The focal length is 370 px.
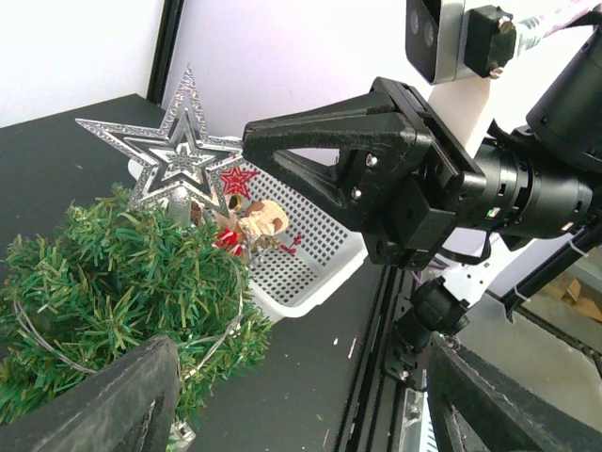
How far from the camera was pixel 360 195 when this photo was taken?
0.20 meters

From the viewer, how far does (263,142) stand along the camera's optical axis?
0.18 m

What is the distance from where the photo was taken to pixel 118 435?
67mm

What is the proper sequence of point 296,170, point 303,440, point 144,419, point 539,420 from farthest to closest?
1. point 303,440
2. point 296,170
3. point 144,419
4. point 539,420

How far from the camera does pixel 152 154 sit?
18.6 cm

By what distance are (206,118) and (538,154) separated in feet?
2.83

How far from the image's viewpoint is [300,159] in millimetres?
209

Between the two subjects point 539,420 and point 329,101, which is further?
point 329,101

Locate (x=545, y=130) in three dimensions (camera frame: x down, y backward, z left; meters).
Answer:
(-0.054, -0.200, -0.132)

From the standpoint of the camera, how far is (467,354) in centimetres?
7.9

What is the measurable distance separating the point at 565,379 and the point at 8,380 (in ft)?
3.15

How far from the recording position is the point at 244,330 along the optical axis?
0.27 metres

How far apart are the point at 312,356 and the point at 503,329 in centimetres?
50.7

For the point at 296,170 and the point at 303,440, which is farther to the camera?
the point at 303,440

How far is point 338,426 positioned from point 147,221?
0.41 metres

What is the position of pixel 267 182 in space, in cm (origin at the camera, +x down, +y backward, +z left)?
(-9.0, -71.5, 6.8)

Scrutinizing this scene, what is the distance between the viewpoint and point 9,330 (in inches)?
9.37
